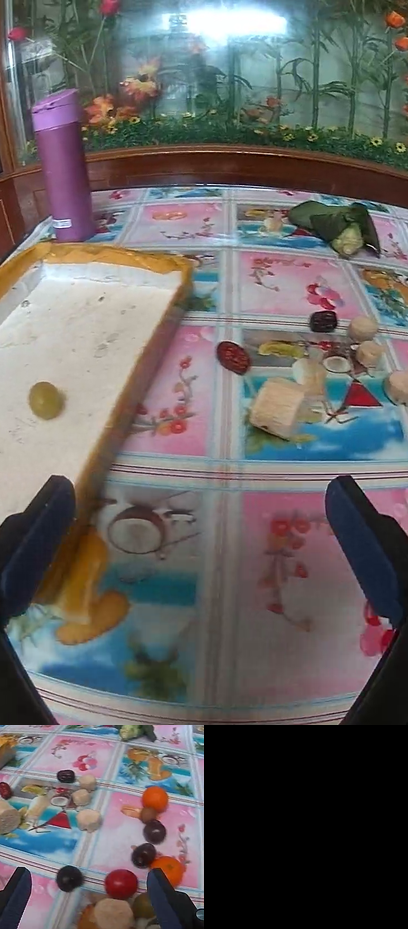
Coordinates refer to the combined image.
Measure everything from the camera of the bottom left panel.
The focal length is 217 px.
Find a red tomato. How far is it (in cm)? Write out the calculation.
Position in the image: (121, 884)
Endpoints: (103, 883), (138, 885)
Span in the image = √((138 - 103)² + (885 - 883)²) = 35 px
Physical span ≈ 3.3 cm
Depth = focal length × physical span / span in the image = 217 × 3.3 / 35 = 20.5 cm
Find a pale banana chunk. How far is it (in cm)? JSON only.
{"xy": [112, 918], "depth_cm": 15.9}
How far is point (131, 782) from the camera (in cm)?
32.0
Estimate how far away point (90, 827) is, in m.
0.252
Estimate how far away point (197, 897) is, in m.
0.195
